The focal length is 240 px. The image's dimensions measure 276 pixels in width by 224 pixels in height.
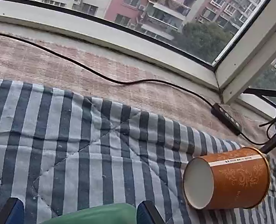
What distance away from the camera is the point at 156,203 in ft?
0.713

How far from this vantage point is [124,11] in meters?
0.350

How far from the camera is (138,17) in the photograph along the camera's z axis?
1.180 ft

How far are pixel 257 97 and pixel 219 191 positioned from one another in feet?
1.250

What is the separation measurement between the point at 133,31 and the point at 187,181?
255 millimetres

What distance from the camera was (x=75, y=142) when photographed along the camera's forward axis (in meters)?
0.211

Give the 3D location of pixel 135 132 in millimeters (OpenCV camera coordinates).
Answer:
(-3, 22, 251)

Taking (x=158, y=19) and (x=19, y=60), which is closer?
(x=19, y=60)

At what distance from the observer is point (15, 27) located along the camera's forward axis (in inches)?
11.53

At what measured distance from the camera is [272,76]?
418 millimetres

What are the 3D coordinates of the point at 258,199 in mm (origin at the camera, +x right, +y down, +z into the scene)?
(134, 86, 215)

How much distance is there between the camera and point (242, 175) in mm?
228

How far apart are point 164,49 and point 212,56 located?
3.81 inches

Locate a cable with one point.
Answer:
[42, 48]

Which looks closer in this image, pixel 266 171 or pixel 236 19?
pixel 266 171

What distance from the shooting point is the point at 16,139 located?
18.3 cm

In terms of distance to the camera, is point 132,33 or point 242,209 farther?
point 132,33

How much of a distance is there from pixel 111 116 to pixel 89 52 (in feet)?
0.421
